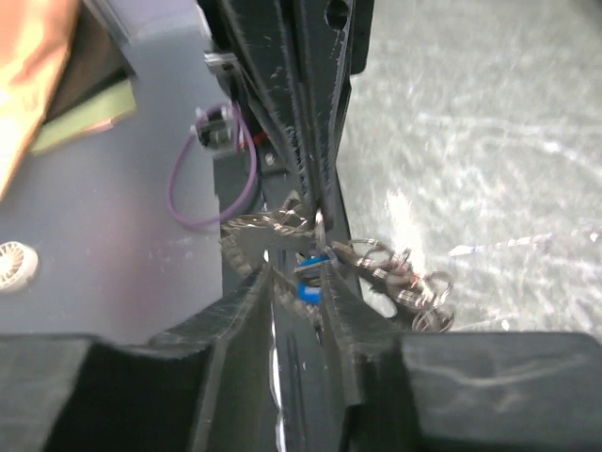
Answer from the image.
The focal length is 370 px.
Measure the straight-line distance from pixel (122, 162) to pixel (148, 80). In inches, please. Number only.
6.5
How far into the scene is pixel (312, 330), counting from the camera (inches)? Number only.
15.4
Tell me the distance from the viewpoint to pixel (81, 160). In inches, please. Number only.
21.7
Say the depth of pixel (534, 234). In inches, please. Number only.
15.9
Is pixel (166, 175) located more distant from the camera compared to pixel (148, 80)? Yes or no?
no
What's the camera's distance to pixel (452, 40) (inches)? Number only.
21.8
